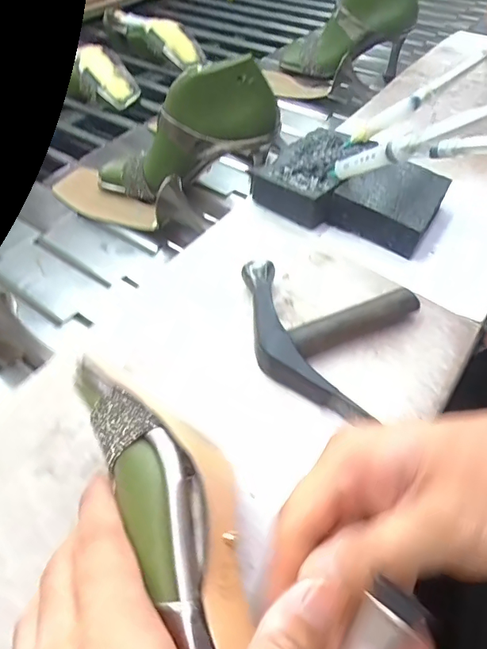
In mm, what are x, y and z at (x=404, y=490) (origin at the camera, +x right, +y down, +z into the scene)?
(67, 70, 194)

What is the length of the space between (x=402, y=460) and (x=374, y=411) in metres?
0.12

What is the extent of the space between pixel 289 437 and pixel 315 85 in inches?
27.75

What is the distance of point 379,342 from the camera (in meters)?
0.35

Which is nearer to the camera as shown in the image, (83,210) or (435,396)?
(435,396)

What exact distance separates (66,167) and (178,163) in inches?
8.11

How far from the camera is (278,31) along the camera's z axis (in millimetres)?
1034

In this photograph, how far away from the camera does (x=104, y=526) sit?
7.32 inches

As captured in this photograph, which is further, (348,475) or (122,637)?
(348,475)

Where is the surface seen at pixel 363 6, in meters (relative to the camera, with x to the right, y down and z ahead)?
(0.205, -0.542, 0.792)

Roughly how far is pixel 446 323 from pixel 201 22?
1.04 metres

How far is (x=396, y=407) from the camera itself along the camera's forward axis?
12.51 inches

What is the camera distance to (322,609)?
0.17 m

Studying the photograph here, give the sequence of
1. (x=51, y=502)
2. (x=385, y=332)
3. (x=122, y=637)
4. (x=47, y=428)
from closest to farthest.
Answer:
1. (x=122, y=637)
2. (x=51, y=502)
3. (x=47, y=428)
4. (x=385, y=332)

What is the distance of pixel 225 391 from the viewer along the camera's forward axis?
0.35 meters

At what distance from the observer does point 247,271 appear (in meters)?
0.38

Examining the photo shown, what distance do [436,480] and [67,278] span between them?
0.41 meters

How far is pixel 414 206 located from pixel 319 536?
1.033 ft

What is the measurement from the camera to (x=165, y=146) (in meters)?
0.52

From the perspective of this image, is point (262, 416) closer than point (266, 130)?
Yes

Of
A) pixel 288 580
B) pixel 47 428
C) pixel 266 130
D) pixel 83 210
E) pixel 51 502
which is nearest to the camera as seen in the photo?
pixel 288 580

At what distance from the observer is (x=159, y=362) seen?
39.0 cm

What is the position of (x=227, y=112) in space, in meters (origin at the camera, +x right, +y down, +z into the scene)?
(-0.017, -0.225, 0.494)
